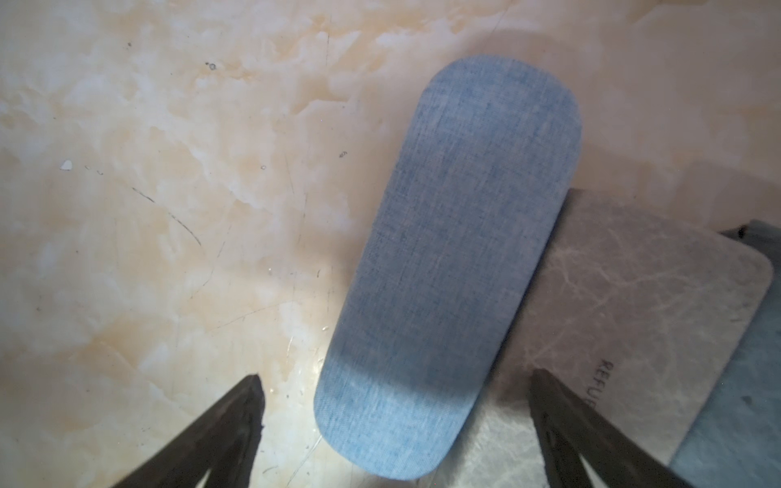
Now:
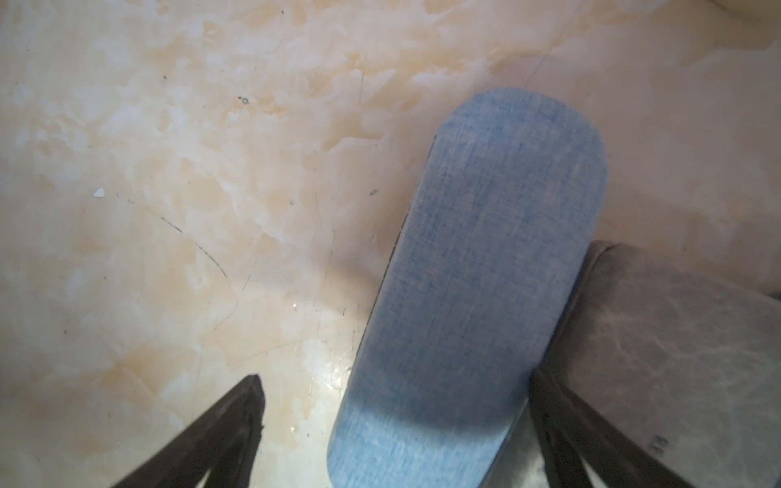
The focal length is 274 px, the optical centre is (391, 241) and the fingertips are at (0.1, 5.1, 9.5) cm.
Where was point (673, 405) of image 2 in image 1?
[616, 330]
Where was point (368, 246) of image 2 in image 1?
[339, 207]
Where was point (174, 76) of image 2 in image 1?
[138, 42]
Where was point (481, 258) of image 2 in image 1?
[449, 210]
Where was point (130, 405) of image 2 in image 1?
[109, 379]
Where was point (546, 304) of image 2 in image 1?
[514, 258]
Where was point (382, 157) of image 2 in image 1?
[350, 119]
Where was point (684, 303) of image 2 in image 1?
[624, 235]
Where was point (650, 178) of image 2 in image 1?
[603, 131]
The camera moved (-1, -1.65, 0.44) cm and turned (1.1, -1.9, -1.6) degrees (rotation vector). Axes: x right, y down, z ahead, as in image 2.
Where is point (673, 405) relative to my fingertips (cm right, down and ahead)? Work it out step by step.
Same point in image 1: (616, 330)
Lens distortion: small
Corrected for the turn = (616, 330) rotated by (-1.1, 1.9, 1.6) degrees = (630, 345)
Disparity in y = 345 − 405 = -60 px
Pixels from centre = 345 − 241 = 104 px
Depth = (focal length × move down − pixels from centre × move ahead) / disparity = (274 × (-1.65) − 104 × 0.44) / (-60) = (-452.1 − 45.76) / (-60) = -497.86 / (-60) = 8.3 cm
Right of the camera ≈ 8.6 cm
Down from the camera ≈ 4.7 cm
From the fingertips = (right, down, depth) − fingertips = (8.6, 4.7, 8.3) − (0.1, 5.1, 9.5) = (8.5, -0.4, -1.2) cm
Between the fingers? no
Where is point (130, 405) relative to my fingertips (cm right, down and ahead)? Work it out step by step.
Same point in image 1: (109, 379)
Lens distortion: small
Corrected for the turn = (109, 379) rotated by (-1.1, 1.9, 1.6) degrees = (121, 373)
Disparity in y = 373 − 405 = -32 px
Pixels from centre = 373 − 241 = 132 px
Depth = (focal length × move down − pixels from centre × move ahead) / disparity = (274 × (-1.65) − 132 × 0.44) / (-32) = (-452.1 − 58.08) / (-32) = -510.18 / (-32) = 15.9 cm
Right of the camera ≈ -15.2 cm
Down from the camera ≈ 8.9 cm
From the fingertips = (right, down, depth) − fingertips = (-15.2, 8.9, 15.9) − (0.1, 5.1, 9.5) = (-15.3, 3.8, 6.4) cm
Between the fingers? no
